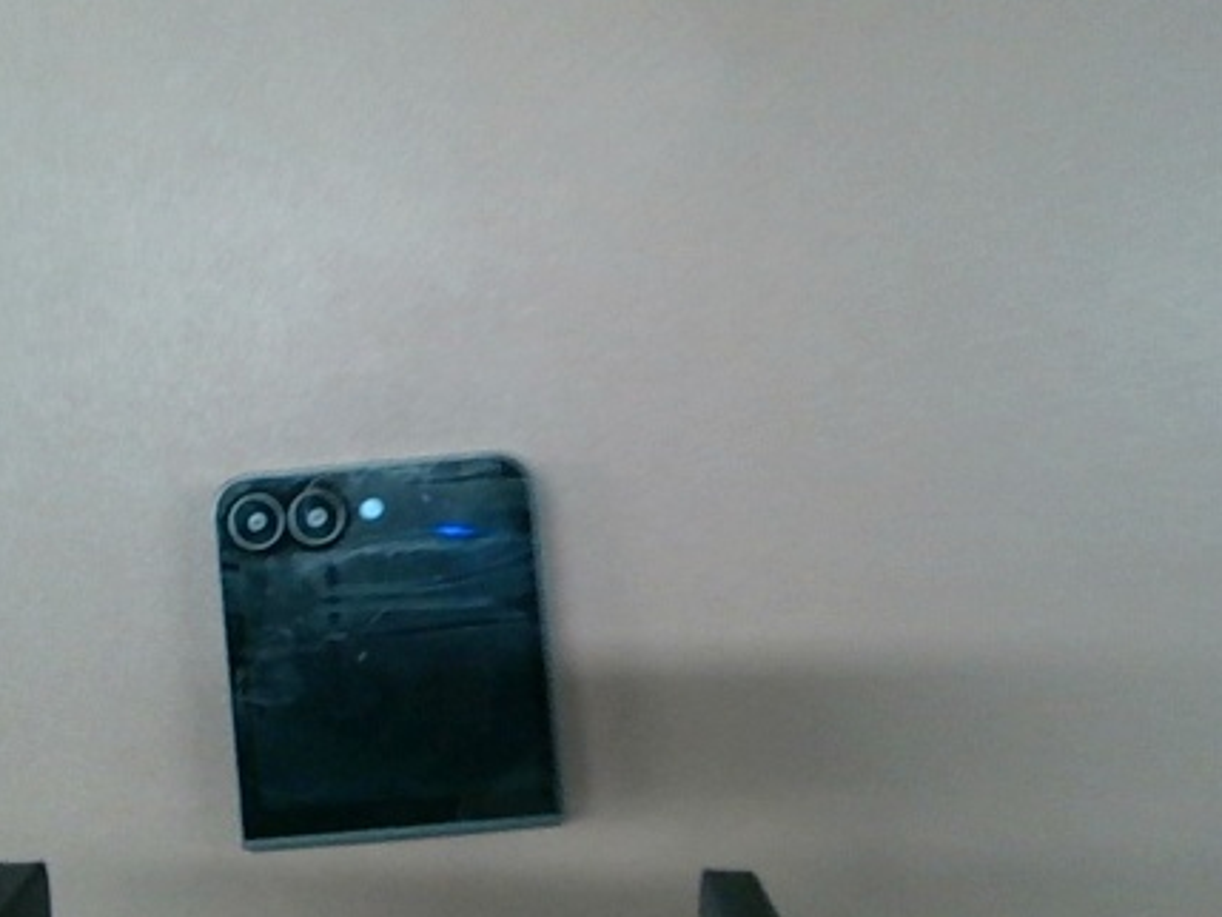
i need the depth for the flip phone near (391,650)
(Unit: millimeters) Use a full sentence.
The camera sees the flip phone near (391,650) at a depth of 242 millimeters.

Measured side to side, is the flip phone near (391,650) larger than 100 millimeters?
No.

